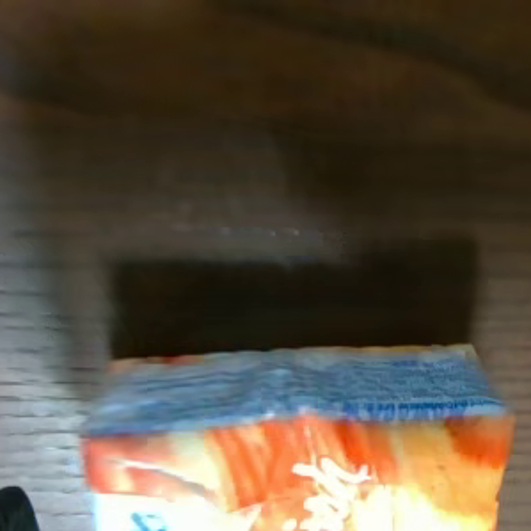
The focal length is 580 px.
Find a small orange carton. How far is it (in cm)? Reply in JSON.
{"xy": [302, 489], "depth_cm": 9.5}
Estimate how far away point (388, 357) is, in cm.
11.1
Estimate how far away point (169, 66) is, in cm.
9.7
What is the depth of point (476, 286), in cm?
11.7
